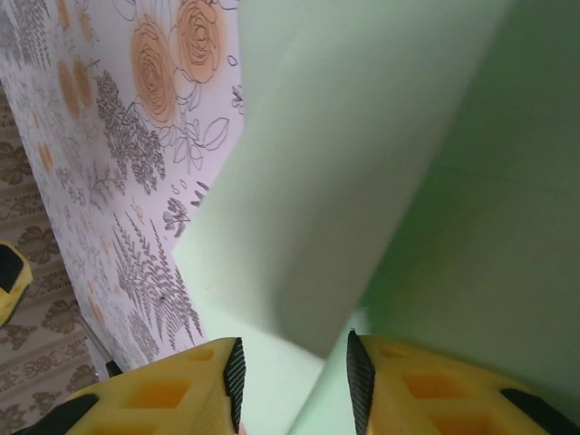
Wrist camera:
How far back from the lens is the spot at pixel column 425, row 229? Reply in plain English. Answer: About 7.5 centimeters.
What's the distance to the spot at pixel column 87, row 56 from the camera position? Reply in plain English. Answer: About 19.9 centimeters from the camera.
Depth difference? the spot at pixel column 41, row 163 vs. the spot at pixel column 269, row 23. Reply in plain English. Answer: That's about 35.0 centimeters.
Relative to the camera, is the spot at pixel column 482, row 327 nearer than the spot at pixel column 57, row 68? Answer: yes
